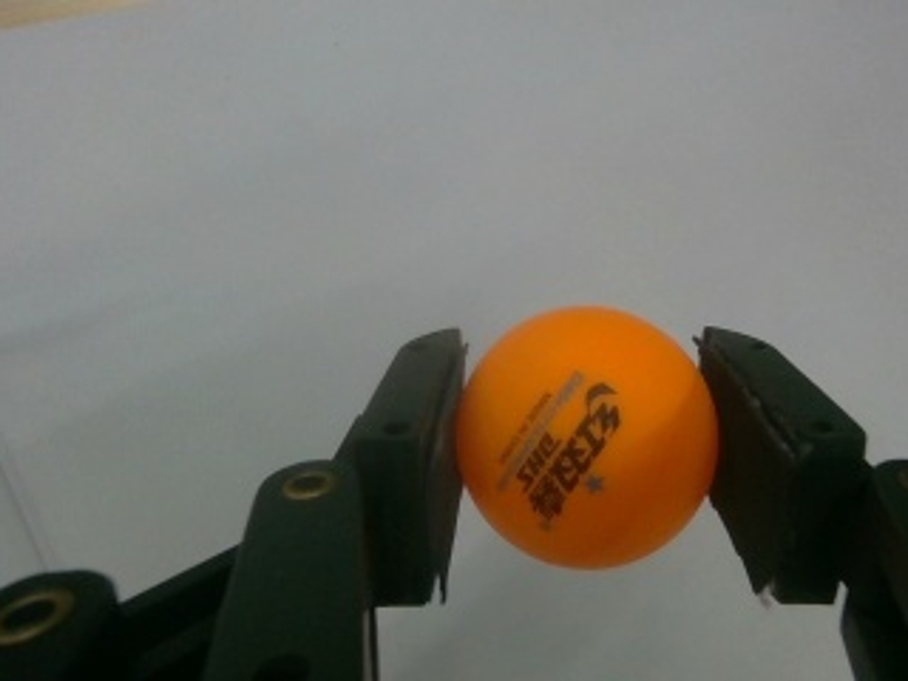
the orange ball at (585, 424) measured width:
3.6 centimetres
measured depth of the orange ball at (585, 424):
8.0 centimetres
